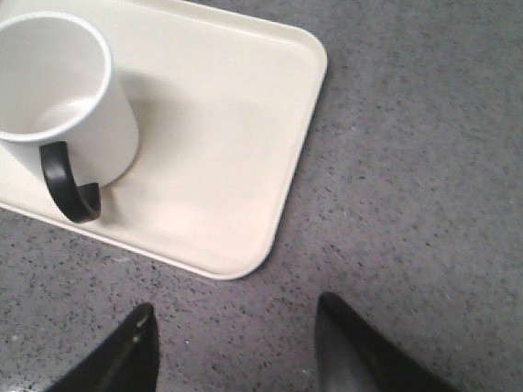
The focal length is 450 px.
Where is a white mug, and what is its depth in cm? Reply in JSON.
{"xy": [38, 86], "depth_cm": 32.5}
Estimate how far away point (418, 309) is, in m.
0.299
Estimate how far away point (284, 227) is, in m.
0.324
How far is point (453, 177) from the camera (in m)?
0.333
